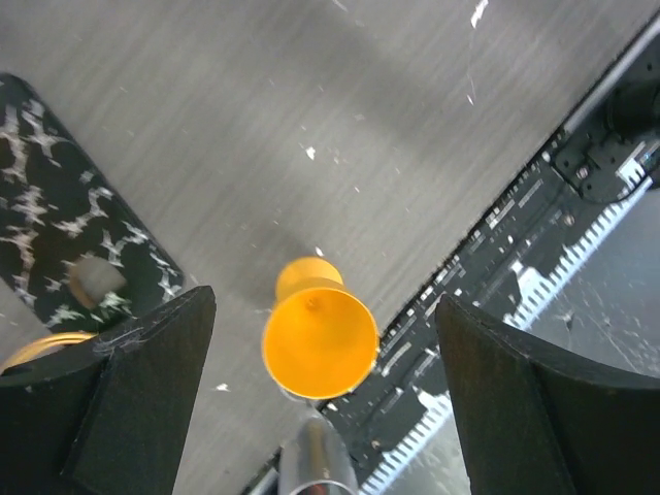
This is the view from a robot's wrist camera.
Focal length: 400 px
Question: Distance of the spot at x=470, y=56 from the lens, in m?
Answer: ~0.435 m

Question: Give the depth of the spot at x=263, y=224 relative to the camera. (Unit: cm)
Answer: ~43.7 cm

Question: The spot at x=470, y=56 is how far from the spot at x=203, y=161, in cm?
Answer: ~30.9 cm

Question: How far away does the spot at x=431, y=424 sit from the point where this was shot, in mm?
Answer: ~491 mm

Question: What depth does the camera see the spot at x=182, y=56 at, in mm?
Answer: ~404 mm

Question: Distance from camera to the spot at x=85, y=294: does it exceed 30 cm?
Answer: yes

